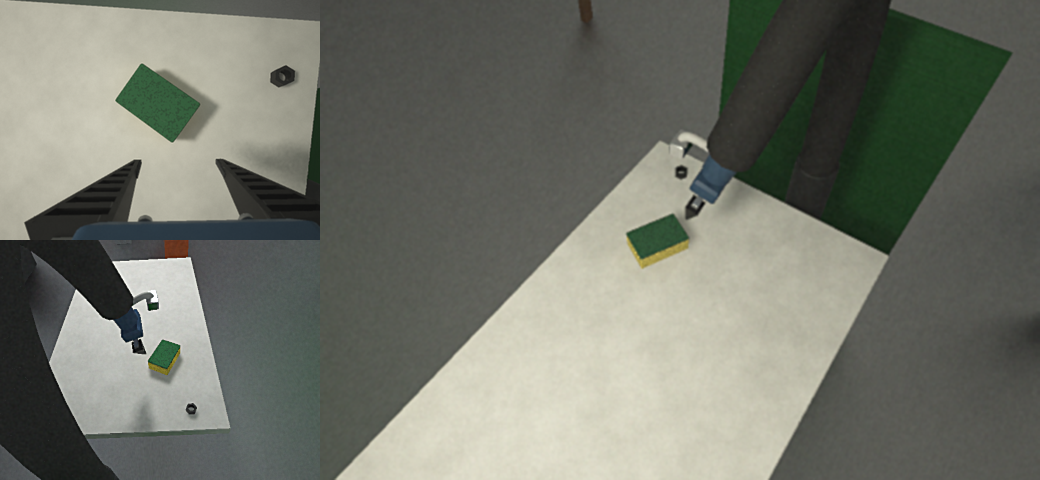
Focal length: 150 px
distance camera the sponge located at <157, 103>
Approx. 8.1 inches

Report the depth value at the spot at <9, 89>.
Approx. 11.2 inches

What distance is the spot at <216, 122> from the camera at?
Approx. 9.1 inches

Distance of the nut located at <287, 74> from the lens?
Approx. 8.3 inches

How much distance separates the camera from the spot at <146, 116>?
Approx. 8.2 inches

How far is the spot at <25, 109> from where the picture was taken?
Approx. 11.0 inches

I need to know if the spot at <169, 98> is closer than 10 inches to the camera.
Yes

